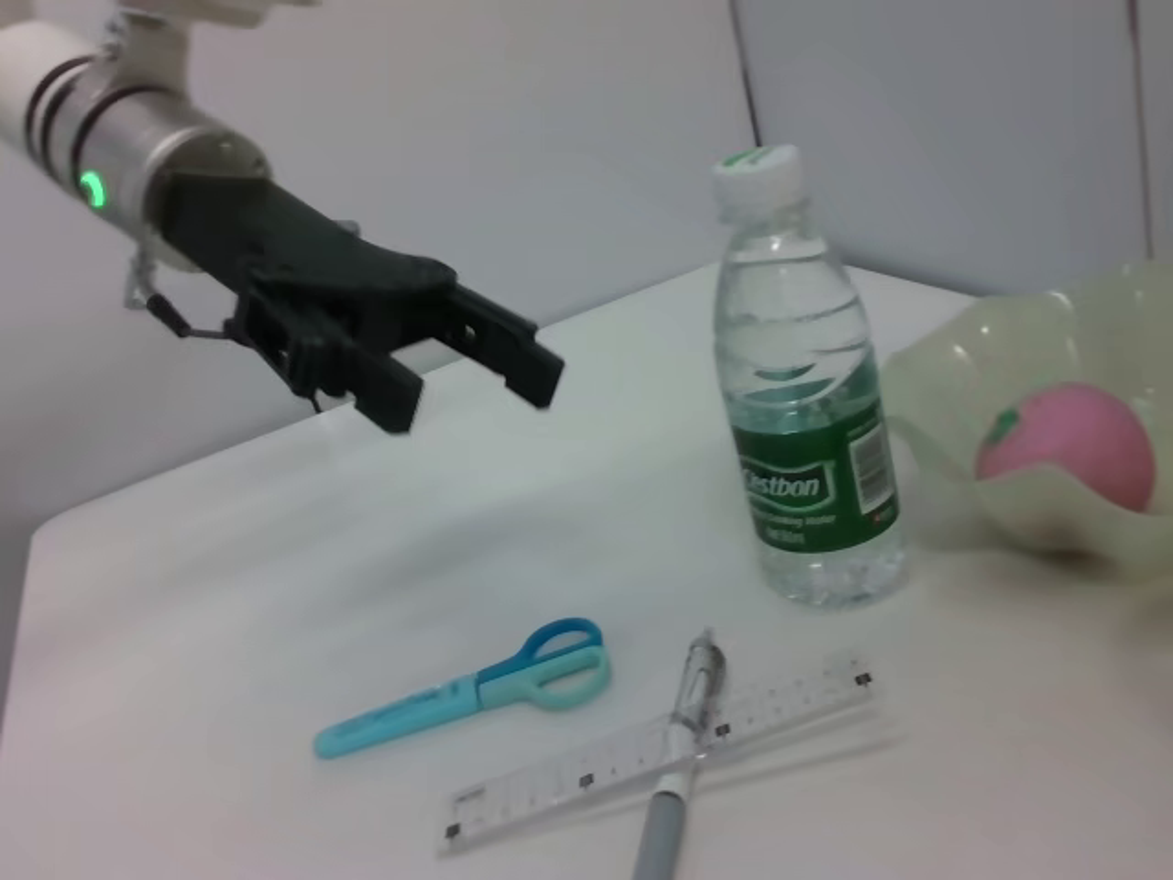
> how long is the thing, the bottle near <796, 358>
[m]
About 0.181 meters
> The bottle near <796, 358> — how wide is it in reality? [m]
About 0.057 meters
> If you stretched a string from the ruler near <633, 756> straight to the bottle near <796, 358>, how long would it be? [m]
About 0.152 meters
